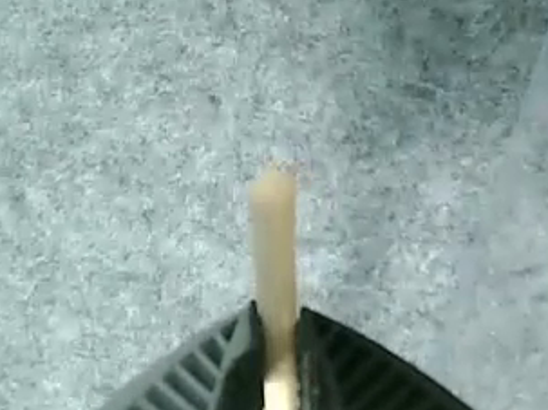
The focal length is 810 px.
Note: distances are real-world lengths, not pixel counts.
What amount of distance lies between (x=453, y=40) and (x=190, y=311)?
0.279 ft

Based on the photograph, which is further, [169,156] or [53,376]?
[53,376]

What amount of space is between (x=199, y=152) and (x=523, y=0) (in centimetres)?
7.4

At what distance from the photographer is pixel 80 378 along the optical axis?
0.201m

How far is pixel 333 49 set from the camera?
0.542 ft

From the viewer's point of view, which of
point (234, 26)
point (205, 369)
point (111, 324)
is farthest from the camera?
point (111, 324)

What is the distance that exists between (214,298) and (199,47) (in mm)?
57

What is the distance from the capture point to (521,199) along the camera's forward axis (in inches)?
6.67

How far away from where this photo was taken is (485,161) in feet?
0.551

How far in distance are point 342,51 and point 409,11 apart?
16 mm

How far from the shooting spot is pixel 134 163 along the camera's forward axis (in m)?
0.180

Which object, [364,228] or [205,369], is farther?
[364,228]

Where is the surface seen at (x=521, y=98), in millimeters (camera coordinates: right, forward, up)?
(50, 162, 22)

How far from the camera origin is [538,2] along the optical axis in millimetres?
156

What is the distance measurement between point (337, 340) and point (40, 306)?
0.096 meters

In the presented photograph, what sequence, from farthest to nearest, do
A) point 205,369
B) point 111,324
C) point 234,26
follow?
point 111,324 > point 234,26 > point 205,369

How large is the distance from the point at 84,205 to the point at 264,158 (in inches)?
1.68

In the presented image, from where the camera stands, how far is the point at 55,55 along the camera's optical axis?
0.175 m

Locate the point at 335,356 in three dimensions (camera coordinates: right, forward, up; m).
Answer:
(0.009, 0.120, -0.022)

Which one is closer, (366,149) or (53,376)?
(366,149)

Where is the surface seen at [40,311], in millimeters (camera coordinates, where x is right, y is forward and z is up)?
(-54, 196, -25)

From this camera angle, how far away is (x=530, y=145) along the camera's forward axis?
165 millimetres

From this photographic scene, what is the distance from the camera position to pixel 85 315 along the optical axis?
0.639 ft
